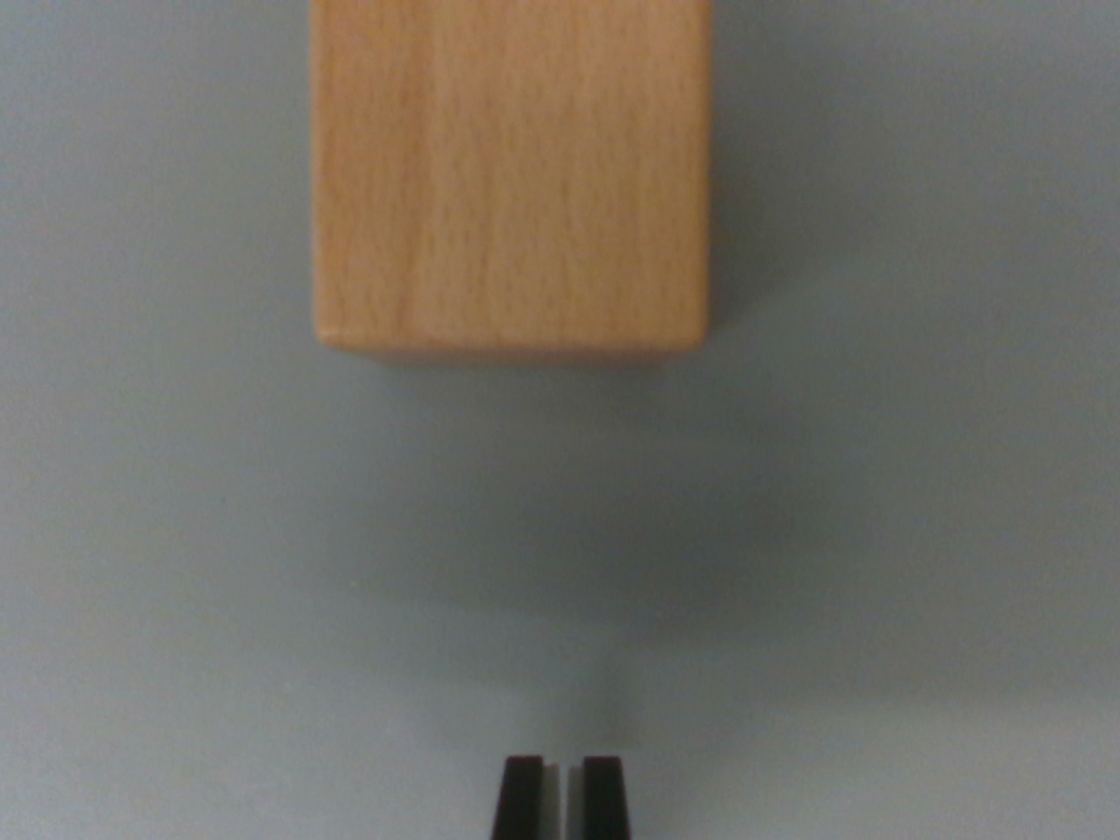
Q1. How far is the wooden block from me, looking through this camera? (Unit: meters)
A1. 0.118 m.

